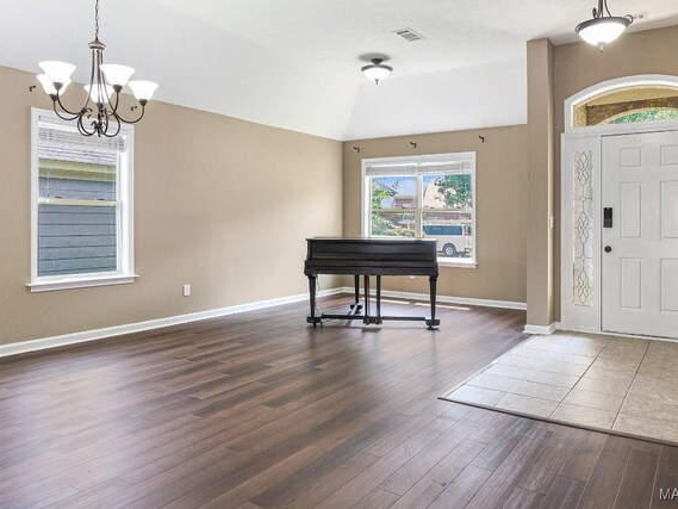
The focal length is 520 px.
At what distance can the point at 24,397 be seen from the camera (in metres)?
3.49

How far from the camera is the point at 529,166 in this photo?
17.8ft

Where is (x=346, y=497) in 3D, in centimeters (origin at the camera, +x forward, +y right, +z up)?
(216, 3, -101)

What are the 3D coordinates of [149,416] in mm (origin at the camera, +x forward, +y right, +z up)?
(3129, -1123, -962)

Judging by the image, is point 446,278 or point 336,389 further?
point 446,278

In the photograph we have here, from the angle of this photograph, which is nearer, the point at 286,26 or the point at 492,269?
the point at 286,26

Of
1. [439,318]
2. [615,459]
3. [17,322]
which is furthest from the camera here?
[439,318]

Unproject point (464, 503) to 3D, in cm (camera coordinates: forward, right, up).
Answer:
(211, 51, -101)

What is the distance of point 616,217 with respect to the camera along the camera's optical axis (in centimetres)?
521

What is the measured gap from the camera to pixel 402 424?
2.95 meters

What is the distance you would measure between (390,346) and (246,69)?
358 centimetres

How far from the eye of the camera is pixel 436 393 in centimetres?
349

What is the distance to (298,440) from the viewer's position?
9.06 ft

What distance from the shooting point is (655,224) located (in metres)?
5.01

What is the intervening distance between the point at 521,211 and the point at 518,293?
113 centimetres

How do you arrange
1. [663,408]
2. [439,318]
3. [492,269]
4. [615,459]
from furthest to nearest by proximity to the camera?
[492,269], [439,318], [663,408], [615,459]

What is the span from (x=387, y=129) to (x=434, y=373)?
16.3 ft

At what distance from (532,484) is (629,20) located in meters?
3.39

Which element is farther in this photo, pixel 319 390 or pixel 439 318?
pixel 439 318

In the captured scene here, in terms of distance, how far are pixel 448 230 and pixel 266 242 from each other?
272 centimetres

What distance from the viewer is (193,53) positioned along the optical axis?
17.8 feet

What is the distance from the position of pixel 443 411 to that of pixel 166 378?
6.75 feet

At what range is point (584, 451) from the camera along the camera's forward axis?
258 centimetres
